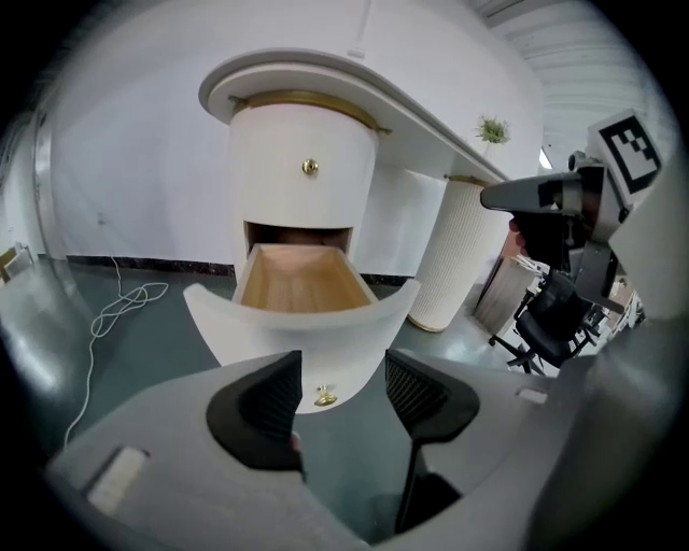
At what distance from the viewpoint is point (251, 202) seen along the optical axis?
0.283 meters

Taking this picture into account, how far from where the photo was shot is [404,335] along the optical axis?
73.4 cm

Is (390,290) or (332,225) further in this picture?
(390,290)

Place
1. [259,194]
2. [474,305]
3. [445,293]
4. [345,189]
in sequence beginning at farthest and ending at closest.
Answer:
1. [474,305]
2. [445,293]
3. [345,189]
4. [259,194]

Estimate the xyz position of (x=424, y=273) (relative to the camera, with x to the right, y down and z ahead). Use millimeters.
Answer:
(395, -6, 741)

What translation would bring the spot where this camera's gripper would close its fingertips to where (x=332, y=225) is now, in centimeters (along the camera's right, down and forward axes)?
(-3.3, -16.2, 23.5)

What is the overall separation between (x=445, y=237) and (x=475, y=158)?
14.10 inches

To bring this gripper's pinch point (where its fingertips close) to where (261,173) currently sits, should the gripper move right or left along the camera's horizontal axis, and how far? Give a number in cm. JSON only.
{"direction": "left", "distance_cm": 16.0}

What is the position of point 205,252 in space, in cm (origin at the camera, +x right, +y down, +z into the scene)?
(-85.0, -14.0, 81.6)

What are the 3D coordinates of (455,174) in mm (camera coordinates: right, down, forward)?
(461, -413, 525)

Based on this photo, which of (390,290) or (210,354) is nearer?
(210,354)

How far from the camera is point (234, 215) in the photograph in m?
0.315

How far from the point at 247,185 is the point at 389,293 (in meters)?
0.979

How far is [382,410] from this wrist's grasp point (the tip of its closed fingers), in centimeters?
52.3

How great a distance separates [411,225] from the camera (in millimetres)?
950

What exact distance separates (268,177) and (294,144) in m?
0.074

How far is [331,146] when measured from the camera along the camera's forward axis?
0.833ft

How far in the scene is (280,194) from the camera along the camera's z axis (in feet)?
0.895

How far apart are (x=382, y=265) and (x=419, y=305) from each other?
39.0 cm

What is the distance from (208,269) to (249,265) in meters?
0.886

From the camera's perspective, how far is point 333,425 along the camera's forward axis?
380 millimetres

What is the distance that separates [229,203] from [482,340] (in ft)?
4.350

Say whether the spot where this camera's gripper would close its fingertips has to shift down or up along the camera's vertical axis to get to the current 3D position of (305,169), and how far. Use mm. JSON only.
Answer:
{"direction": "up", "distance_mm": 239}

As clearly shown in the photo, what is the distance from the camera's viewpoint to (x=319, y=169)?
0.878 ft

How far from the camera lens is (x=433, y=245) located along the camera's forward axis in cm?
69.7

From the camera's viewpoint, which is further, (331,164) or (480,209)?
(480,209)

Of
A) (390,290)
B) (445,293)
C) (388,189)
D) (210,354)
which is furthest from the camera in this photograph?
(390,290)
